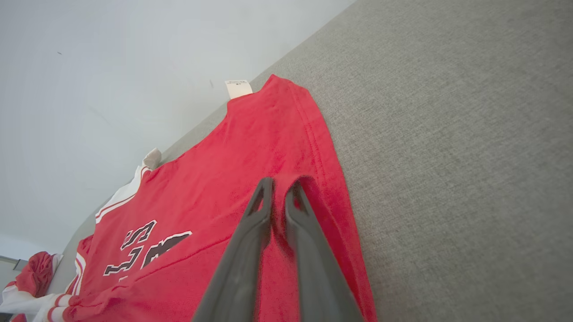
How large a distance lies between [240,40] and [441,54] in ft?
1.387

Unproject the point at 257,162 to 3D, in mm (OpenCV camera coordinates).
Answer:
(-28, -15, 200)

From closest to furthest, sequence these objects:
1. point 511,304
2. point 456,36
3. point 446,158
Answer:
point 511,304
point 446,158
point 456,36

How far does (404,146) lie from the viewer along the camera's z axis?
0.135 metres

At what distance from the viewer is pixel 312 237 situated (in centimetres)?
7.1

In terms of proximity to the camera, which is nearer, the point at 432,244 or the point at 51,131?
the point at 432,244

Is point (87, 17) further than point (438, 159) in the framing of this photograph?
Yes

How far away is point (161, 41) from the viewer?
442 mm

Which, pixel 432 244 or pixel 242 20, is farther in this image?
pixel 242 20

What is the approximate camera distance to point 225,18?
42.8cm

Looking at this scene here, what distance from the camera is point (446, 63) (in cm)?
15.0

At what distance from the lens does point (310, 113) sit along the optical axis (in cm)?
19.9

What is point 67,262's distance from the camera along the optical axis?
41.7cm

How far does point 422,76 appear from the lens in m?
0.155

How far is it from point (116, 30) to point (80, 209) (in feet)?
2.168

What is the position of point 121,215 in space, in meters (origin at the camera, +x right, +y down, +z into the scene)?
(-0.256, 0.057, 0.330)

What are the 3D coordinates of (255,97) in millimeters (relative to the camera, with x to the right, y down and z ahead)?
(-36, -93, 249)

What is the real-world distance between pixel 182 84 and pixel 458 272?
0.589 metres

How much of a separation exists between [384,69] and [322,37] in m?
0.153

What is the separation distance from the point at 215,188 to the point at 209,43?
0.390 m

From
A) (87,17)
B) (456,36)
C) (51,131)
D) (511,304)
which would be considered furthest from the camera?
(51,131)

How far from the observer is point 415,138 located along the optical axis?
0.134 meters

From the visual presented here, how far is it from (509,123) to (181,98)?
0.591m
